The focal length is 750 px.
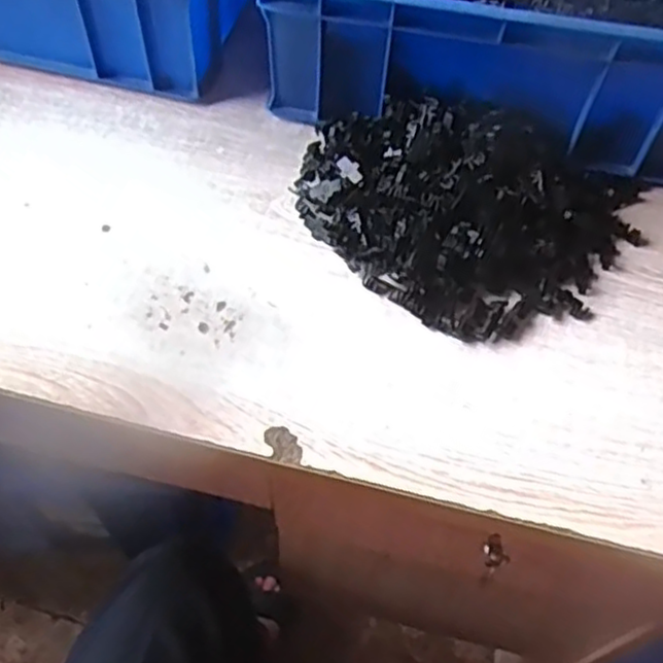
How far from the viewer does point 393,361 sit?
0.482 metres

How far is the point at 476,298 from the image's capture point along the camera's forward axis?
0.502 m

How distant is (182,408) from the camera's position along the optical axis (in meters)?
0.459

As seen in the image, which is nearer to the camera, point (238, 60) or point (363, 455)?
point (363, 455)

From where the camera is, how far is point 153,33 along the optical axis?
0.551m

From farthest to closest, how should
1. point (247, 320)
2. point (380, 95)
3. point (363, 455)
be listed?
point (380, 95)
point (247, 320)
point (363, 455)

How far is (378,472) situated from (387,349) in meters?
0.084

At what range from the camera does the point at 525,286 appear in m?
0.512

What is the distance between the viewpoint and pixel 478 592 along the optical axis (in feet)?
2.143

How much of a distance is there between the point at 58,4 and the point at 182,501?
73.8 cm

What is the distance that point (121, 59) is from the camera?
0.590 m

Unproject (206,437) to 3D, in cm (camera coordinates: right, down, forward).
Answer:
(-7.5, 6.2, 44.6)

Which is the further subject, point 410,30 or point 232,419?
point 410,30

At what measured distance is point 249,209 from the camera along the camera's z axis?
545mm

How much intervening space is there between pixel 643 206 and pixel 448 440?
0.810 feet

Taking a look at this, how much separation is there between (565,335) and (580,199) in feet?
0.370

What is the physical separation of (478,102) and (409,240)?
132 mm

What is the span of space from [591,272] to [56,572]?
92.2cm

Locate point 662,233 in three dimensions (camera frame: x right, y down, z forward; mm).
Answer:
(237, -71, 546)

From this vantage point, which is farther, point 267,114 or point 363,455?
point 267,114

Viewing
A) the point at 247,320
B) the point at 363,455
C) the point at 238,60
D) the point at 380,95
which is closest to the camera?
the point at 363,455

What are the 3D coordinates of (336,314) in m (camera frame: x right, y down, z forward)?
(0.003, -0.012, 0.496)

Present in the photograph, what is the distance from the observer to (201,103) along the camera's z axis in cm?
60.7
